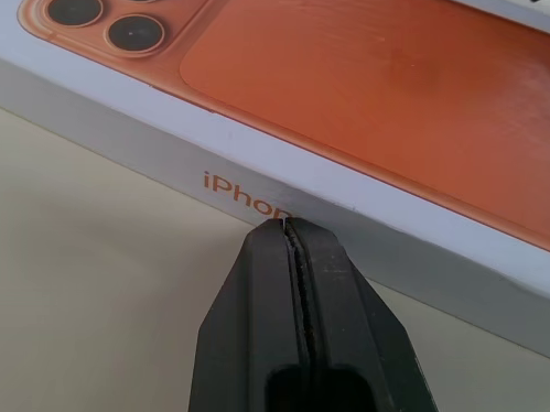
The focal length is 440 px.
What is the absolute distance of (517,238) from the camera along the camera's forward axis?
0.286 ft

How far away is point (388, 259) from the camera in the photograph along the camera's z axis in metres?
0.095

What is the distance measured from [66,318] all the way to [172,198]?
0.038 metres

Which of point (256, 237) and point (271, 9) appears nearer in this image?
point (256, 237)

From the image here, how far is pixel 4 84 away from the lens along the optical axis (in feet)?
0.335

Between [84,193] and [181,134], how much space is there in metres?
0.035

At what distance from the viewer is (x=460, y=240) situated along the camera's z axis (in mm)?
85

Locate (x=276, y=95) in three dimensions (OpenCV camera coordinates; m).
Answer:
(0.000, -0.025, 0.098)

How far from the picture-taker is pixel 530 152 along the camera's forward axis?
10.1cm

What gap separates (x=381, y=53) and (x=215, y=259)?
66 millimetres

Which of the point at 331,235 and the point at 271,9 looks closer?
the point at 331,235

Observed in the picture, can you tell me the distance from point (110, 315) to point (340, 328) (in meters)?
0.051

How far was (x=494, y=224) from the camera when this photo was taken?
3.47 inches

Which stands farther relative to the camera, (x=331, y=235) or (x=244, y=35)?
(x=244, y=35)

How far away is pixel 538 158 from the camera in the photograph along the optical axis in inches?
3.94

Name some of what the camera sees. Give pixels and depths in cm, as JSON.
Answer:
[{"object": "lid", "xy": [255, 177], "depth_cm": 8.9}]

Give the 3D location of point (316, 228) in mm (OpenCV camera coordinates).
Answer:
(8, 5, 88)

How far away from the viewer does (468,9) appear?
0.414 ft
